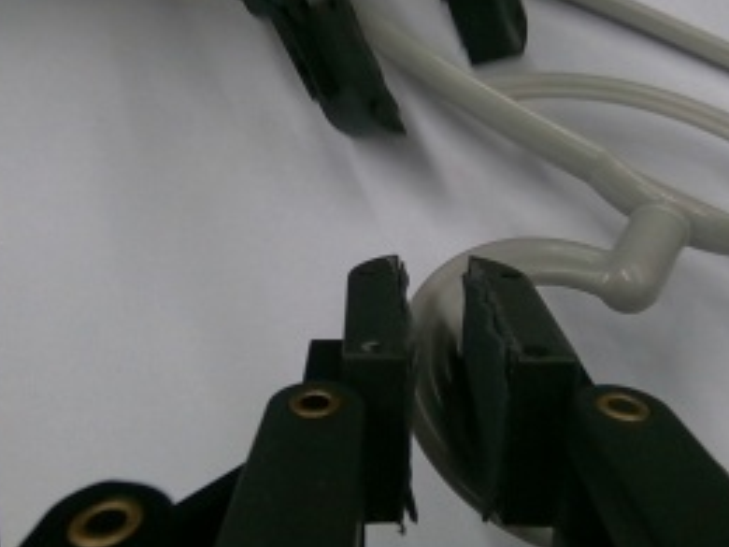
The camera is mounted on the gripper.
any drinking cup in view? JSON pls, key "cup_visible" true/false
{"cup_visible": false}
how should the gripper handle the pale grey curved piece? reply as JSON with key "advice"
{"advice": "Close the jaws gently around the rounded tube and lift slowly so it doesn't roll or slip."}
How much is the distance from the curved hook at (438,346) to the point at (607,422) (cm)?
3.5 centimetres
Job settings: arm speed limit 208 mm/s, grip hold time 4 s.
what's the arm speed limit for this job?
208 mm/s
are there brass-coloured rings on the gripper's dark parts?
Yes, brass-coloured rings are visible on the gripper's dark parts.
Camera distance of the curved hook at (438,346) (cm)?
9.5 centimetres
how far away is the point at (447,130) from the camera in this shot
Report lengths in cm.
20.0 centimetres
